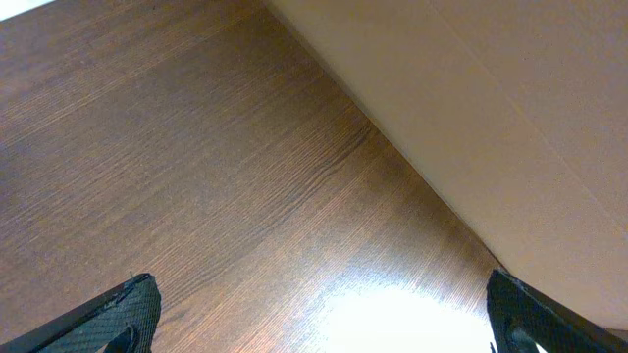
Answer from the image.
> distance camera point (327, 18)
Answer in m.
0.479m.
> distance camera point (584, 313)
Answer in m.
0.443m.
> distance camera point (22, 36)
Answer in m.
0.404m.
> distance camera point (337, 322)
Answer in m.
0.410m.
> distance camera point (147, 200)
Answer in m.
0.390m.
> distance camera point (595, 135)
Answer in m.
0.311m.
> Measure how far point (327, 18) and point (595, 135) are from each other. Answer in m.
0.365m.
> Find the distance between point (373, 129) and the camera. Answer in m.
0.519m.
